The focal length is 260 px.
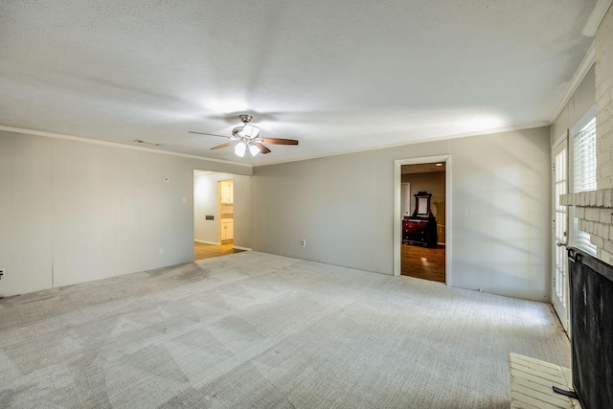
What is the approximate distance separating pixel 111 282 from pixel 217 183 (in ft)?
13.6

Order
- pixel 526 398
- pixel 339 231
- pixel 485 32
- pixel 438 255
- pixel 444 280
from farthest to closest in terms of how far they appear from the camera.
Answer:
pixel 438 255
pixel 339 231
pixel 444 280
pixel 485 32
pixel 526 398

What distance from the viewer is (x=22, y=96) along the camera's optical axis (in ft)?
8.27

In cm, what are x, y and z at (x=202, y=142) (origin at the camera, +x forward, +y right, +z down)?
(446, -178, -107)

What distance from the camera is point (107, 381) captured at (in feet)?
6.23

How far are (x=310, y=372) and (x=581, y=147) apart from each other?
298 centimetres

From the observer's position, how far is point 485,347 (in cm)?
237

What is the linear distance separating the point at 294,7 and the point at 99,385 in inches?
110

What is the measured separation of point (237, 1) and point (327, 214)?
4462 mm

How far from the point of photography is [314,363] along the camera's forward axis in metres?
2.13

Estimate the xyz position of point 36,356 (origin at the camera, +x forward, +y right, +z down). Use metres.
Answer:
(2.20, -2.28, 1.29)

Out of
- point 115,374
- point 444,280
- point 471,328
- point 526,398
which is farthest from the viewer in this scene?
point 444,280

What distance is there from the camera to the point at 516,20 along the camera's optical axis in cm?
150

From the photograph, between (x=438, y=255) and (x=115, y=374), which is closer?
(x=115, y=374)

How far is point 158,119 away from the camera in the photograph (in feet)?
10.5

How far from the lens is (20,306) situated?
327cm

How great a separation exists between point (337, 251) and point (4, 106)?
16.8 feet

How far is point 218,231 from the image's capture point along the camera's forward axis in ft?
26.3

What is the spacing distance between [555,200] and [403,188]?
522 cm

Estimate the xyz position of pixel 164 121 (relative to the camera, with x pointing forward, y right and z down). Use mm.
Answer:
(3283, -1798, -1053)

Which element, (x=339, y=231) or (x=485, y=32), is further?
(x=339, y=231)

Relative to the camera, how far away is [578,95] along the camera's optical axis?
223 cm

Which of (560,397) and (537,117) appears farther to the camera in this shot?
(537,117)
